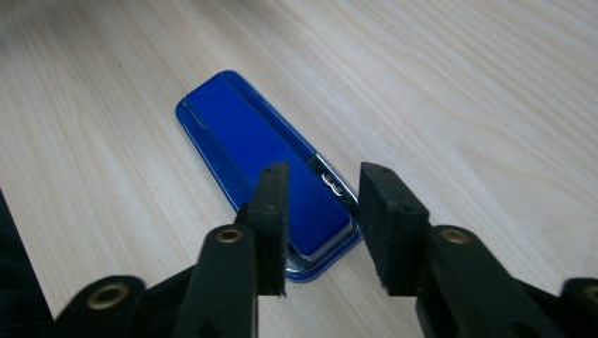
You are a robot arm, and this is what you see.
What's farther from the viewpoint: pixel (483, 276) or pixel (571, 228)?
Pixel (571, 228).

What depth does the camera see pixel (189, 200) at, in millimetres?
About 182 millimeters.

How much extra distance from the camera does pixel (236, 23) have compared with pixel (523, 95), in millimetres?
About 36 millimeters.

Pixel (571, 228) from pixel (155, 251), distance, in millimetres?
About 226 millimeters.

